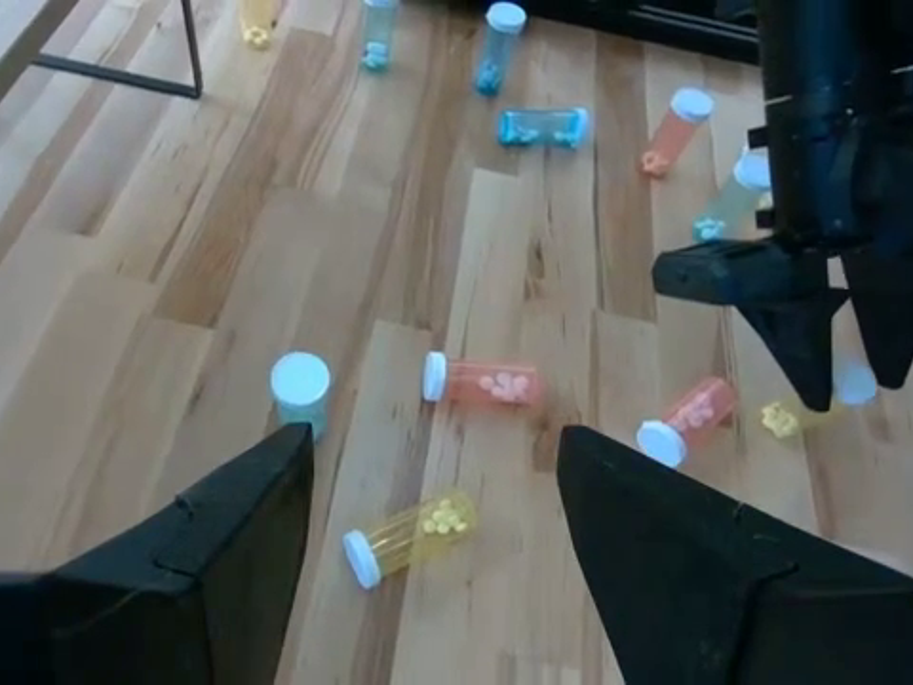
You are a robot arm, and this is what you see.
Would moving the gripper 11 cm in its pointing direction leave it still before the pink bottle at (466,381)? Yes or no?
Yes.

Report the horizontal and vertical correction that brings the gripper in line with the blue bottle at (529,126). Answer in cm.
Right by 9.0 cm, up by 5.4 cm.

Would the gripper have to move left or right to meet the pink bottle at (466,381)?
Right.

The blue bottle at (529,126): still ahead of the fingertips after they advance 26 cm in the direction they face? Yes or no?
Yes.

Tell me whether the jaws would still fall short of the white cap at (660,440) once pushed 40 cm along their axis. Yes or no?
No.

